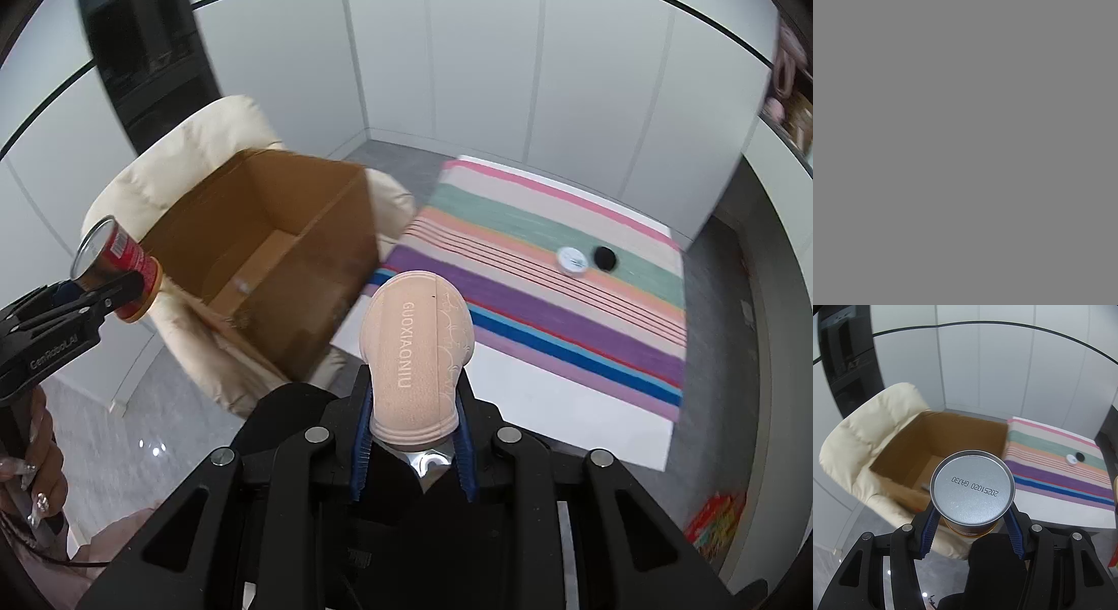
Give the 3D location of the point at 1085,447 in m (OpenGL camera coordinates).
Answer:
(0.632, 0.061, -0.571)

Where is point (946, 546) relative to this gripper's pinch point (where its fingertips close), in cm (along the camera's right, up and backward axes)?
(-4.9, -16.2, -15.3)

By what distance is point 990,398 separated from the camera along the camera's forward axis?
1.40m

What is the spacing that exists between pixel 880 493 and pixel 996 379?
132.5cm

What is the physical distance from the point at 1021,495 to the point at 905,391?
1.996 feet

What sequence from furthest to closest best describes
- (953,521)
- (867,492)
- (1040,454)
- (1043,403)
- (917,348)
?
(1043,403) > (917,348) > (1040,454) > (867,492) > (953,521)

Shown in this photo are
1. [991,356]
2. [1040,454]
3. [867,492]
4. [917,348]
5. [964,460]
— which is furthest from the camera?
[991,356]

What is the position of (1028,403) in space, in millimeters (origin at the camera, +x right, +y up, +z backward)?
(616, 539, -1261)

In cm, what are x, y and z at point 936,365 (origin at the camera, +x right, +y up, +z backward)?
(-30.5, 95.8, -125.9)

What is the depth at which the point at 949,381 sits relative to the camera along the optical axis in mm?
1434

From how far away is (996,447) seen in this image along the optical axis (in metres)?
0.47

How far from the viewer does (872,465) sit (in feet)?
1.00

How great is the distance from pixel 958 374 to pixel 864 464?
51.46 inches

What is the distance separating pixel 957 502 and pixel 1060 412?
1504 millimetres

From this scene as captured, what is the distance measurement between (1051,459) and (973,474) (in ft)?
1.83

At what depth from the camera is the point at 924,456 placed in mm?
570

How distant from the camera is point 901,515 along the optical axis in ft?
1.10

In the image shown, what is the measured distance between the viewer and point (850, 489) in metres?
0.34

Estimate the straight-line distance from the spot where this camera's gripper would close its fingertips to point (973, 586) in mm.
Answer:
244

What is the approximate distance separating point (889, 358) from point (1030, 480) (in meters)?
1.12

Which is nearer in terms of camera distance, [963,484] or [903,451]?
[963,484]

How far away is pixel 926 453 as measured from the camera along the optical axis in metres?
0.58

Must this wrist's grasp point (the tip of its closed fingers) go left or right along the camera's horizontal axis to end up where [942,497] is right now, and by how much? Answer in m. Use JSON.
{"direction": "left", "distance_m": 0.019}

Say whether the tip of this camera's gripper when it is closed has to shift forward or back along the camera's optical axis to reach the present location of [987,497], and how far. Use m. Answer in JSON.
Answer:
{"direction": "back", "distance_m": 0.041}

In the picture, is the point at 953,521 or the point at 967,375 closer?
the point at 953,521

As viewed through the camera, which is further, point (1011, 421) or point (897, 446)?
point (1011, 421)

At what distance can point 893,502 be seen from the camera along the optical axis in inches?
14.93
